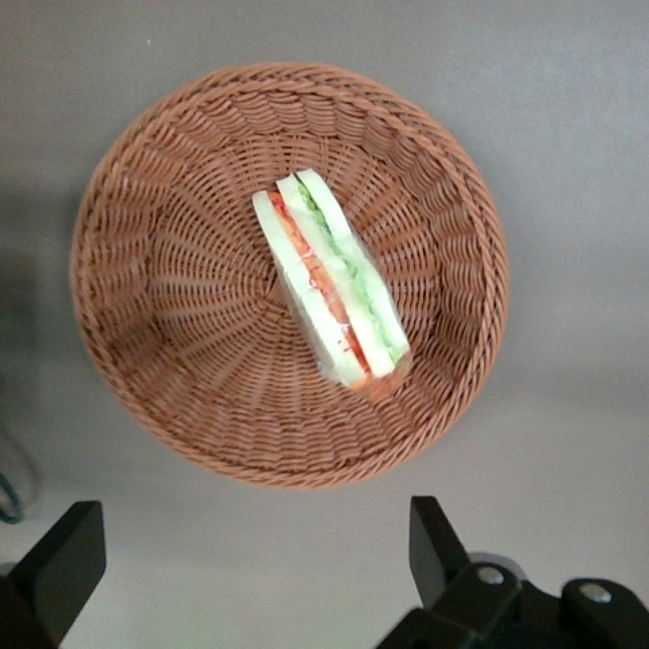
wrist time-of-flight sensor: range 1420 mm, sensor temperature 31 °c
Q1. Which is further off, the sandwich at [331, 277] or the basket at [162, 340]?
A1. the basket

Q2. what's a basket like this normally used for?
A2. it's normally used for holding or serving things like bread, fruit or snacks.

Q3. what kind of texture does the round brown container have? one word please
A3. woven

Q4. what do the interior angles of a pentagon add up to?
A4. 540 degrees

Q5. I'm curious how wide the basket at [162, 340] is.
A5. 28.9 centimeters

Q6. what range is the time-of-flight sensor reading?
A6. the time-of-flight sensor is reading a range of 1420 mm.

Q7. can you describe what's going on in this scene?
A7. a wrapped sandwich with white bread and green and red-orange fillings sits in a round, reddish-brown wicker basket. the basket is on a plain grey surface, and black gripper parts show at the bottom corners of the view.

